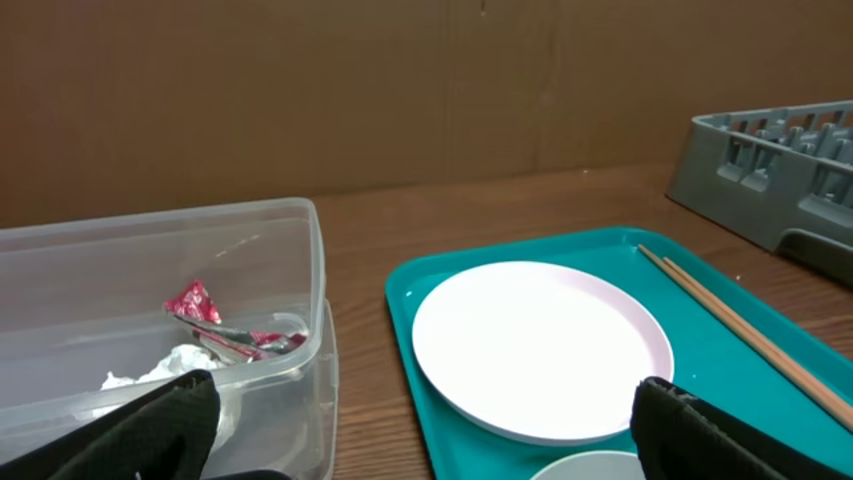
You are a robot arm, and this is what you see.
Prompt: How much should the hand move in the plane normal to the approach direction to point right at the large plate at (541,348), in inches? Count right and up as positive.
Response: 3.5, -5.9

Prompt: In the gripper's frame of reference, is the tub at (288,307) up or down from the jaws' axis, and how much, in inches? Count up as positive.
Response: -5.7

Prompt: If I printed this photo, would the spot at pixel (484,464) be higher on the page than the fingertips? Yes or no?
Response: No

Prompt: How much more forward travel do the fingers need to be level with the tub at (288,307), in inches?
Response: 9.4

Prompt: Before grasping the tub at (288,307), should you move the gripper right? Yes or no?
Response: No

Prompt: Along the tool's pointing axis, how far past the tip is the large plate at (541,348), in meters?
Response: 0.193

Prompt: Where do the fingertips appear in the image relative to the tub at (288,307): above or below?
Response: Below

